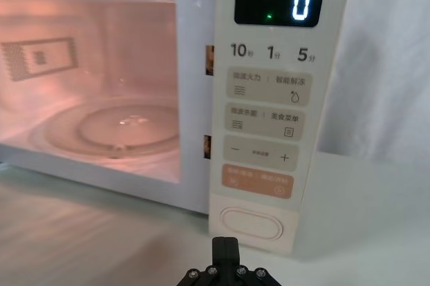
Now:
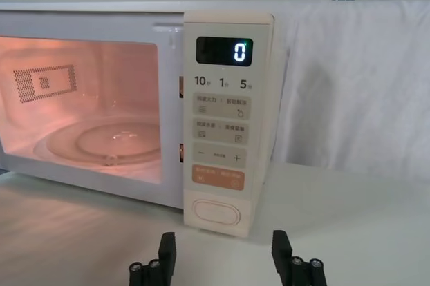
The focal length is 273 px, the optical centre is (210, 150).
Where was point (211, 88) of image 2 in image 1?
[255, 61]
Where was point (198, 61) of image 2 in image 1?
[236, 21]
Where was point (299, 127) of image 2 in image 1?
[335, 109]
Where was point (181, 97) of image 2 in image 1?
[208, 74]
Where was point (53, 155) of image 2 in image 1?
[51, 144]
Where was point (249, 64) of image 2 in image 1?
[314, 24]
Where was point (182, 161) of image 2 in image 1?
[207, 157]
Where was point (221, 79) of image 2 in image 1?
[270, 48]
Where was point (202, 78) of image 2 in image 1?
[241, 46]
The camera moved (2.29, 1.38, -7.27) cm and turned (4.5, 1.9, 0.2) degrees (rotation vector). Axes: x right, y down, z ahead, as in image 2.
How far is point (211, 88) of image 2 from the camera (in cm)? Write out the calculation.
Match in image 1: (255, 61)
Lens distortion: small
With the camera's turn undone = (255, 61) rotated by (-4.5, -1.9, -0.2) degrees = (245, 84)
Parallax in x = 245 - 211 = 34 px
Pixels from centre = 245 - 210 = 35 px
Depth = (focal length × move right - pixels from centre × move ahead) / parallax = (273 × 2.29 - 35 × (-7.27)) / 34 = (625.17 - (-254.45)) / 34 = 879.62 / 34 = 25.9 cm
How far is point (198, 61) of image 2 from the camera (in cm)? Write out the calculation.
Match in image 1: (236, 21)
Lens distortion: small
With the camera's turn undone = (236, 21) rotated by (-4.5, -1.9, -0.2) degrees = (226, 47)
Parallax in x = 226 - 198 = 28 px
Pixels from centre = 226 - 210 = 16 px
Depth = (focal length × move right - pixels from centre × move ahead) / parallax = (273 × 2.29 - 16 × (-7.27)) / 28 = (625.17 - (-116.32)) / 28 = 741.49 / 28 = 26.5 cm
